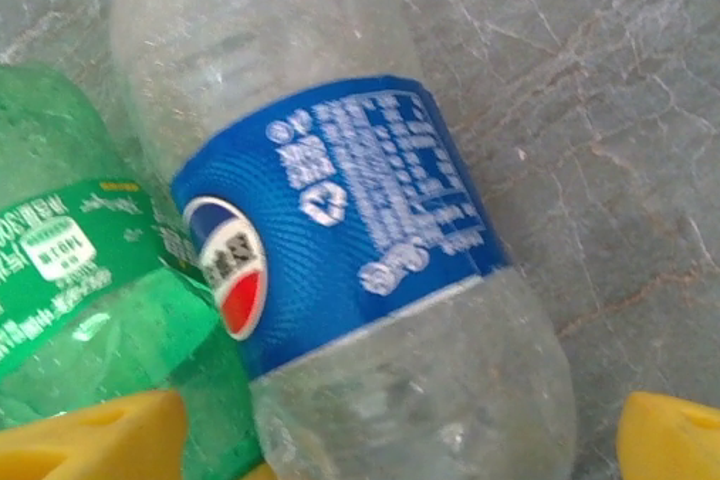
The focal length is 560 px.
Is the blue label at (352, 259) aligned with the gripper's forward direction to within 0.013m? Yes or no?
No.
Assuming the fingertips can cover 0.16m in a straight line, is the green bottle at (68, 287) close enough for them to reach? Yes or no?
Yes.
